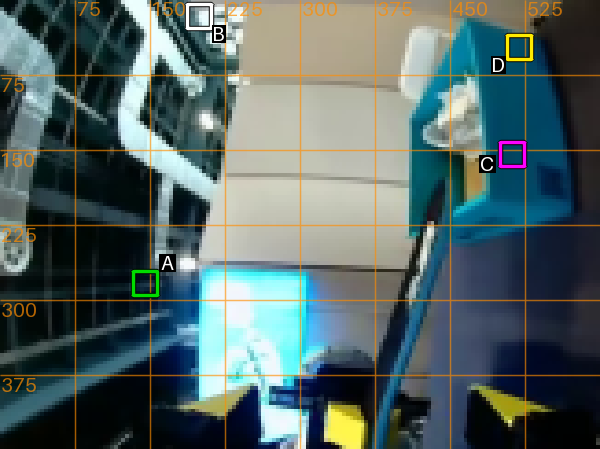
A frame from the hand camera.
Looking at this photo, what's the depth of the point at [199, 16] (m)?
4.45 m.
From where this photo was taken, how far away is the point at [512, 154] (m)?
0.33 m.
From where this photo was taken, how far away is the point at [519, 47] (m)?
0.36 m.
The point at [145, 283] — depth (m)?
5.41 m.
